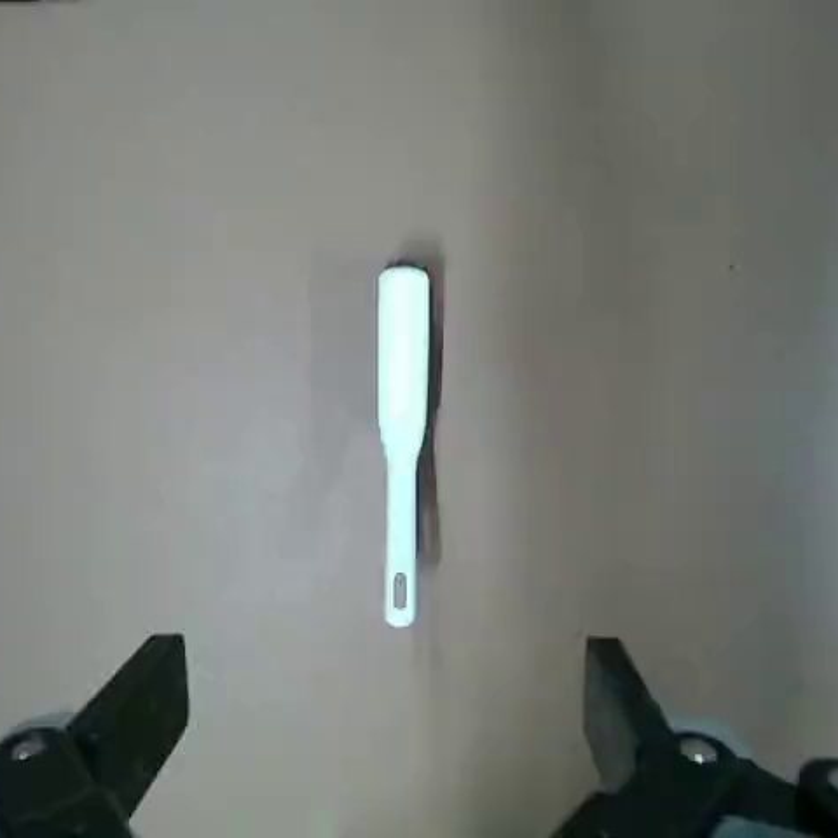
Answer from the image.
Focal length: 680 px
**Tell me the gap between the fingertips and the brush handle. (in m)**
0.380m

